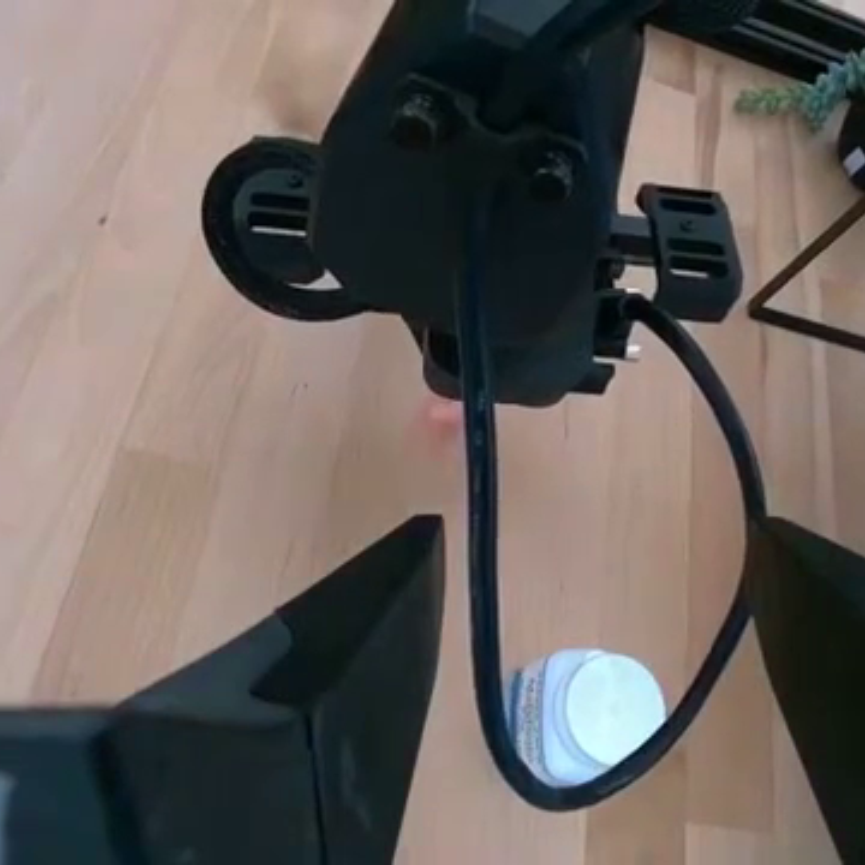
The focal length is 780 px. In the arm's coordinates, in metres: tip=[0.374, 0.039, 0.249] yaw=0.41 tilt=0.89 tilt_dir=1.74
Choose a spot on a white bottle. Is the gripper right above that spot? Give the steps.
White bottle: at (589, 712)
Spot straight below the gripper: (367, 741)
Error right in the image ≈ 0.068 m
Error up in the image ≈ 0.004 m
Image right, in the arm's axes = (cos(yaw), sin(yaw)) = (cos(0.41), sin(0.41)) = (0.917, 0.399)
Image up, in the arm's axes = (-sin(yaw), cos(yaw)) = (-0.399, 0.917)
Move = error right * image right + error up * image up = 0.068 * (0.917, 0.399) + 0.004 * (-0.399, 0.917) = (0.061, 0.031) m
Goal = tip + move = (0.374, 0.039) + (0.061, 0.031) = (0.435, 0.070) m
Distance to move = sqrt(0.061^2 + 0.031^2) = 0.068 m
Lined up (within 0.02 m)? 0.068 >= 0.02, so no
